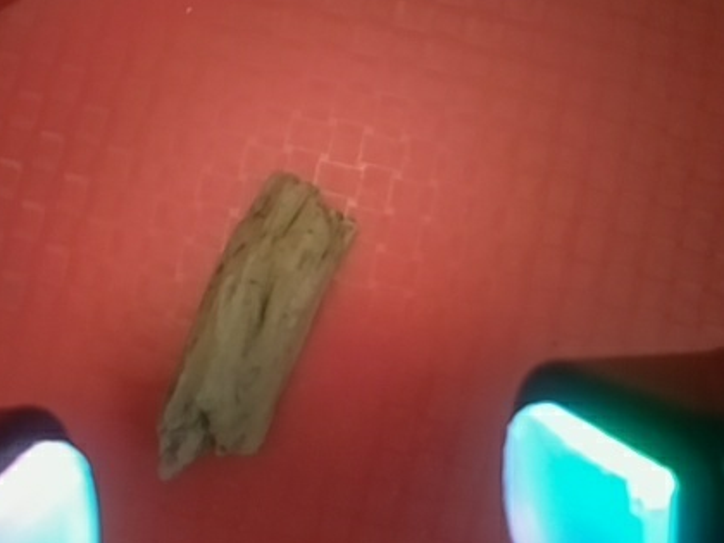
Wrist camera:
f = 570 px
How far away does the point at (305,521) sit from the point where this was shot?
~0.121 meters

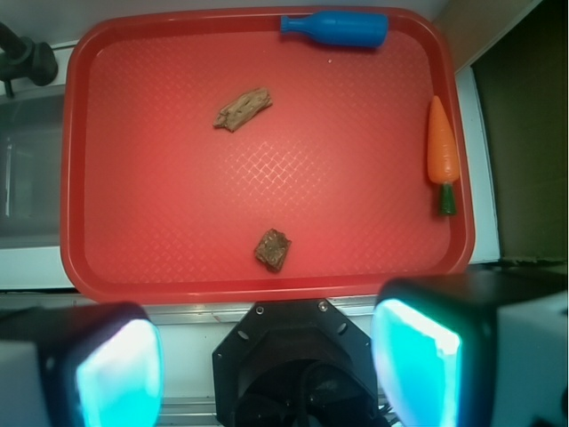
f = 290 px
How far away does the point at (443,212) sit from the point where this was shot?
~0.277 meters

